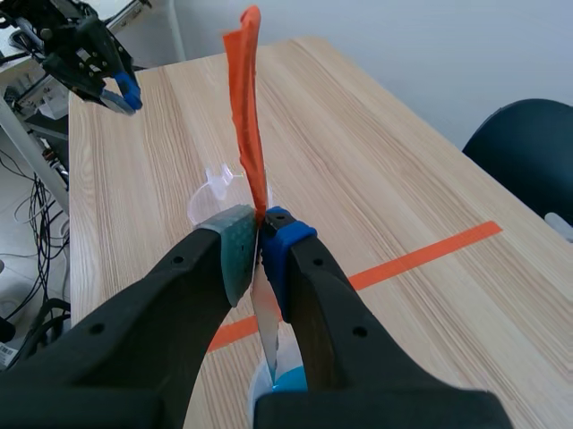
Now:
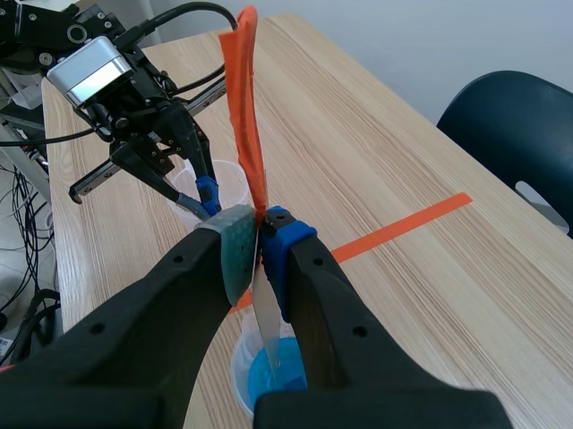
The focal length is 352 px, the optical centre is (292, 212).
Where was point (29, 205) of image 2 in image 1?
[46, 212]
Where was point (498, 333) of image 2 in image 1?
[534, 376]
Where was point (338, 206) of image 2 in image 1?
[362, 229]
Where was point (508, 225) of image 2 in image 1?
[542, 258]
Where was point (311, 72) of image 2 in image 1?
[335, 94]
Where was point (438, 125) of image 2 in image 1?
[464, 151]
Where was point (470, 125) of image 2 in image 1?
[498, 153]
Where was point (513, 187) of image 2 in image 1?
[544, 218]
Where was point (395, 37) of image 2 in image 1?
[419, 64]
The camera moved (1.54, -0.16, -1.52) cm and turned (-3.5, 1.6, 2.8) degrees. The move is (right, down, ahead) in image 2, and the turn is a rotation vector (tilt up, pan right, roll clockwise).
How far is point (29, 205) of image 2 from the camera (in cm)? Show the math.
Match in image 1: (46, 212)
Lens distortion: small
Corrected for the turn = (46, 212) rotated by (3.5, -1.6, -2.8) degrees = (31, 203)
Parallax in x = 31 − 29 = 2 px, too small to triangulate
Estimated depth ≈ 143.6 cm
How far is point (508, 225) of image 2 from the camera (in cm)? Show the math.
Match in image 1: (542, 258)
Lens distortion: small
Corrected for the turn = (542, 258) rotated by (3.5, -1.6, -2.8) degrees = (528, 224)
Parallax in x = 528 − 508 = 20 px
Pixels from centre = 528 − 292 = 236 px
Depth = (focal length × move right − pixels from centre × move ahead) ÷ parallax = (352 × 1.54 − 236 × (-1.52)) ÷ 20 = (542.08 − (-358.72)) ÷ 20 = 900.8 ÷ 20 = 45.0 cm
